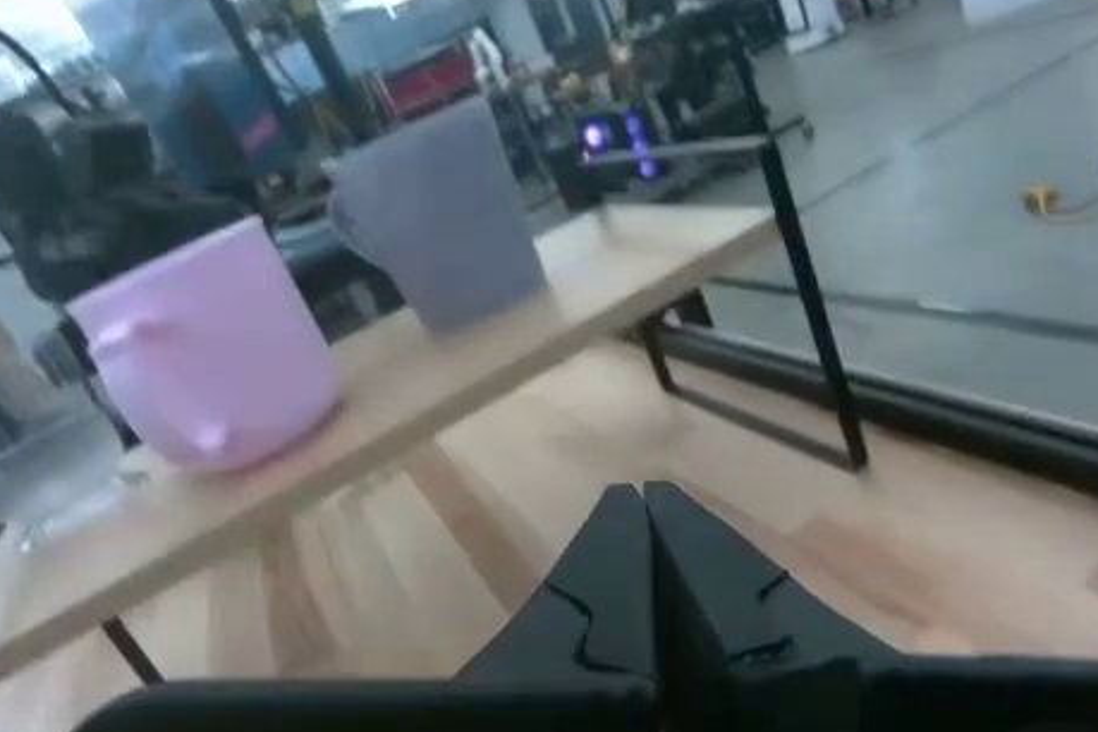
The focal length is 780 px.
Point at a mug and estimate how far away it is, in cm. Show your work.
Location: (211, 355)
Edge pixels: (163, 257), (264, 458)
Apparent size = sqrt((264 - 163)^2 + (458 - 257)^2) = 225 px
Physical size ≈ 9.1 cm
Distance = focal length * physical size / apparent size = 780 * 9.1 / 225 = 31.5 cm
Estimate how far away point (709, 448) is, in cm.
49.4
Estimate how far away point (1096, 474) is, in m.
0.330
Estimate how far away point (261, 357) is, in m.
0.325
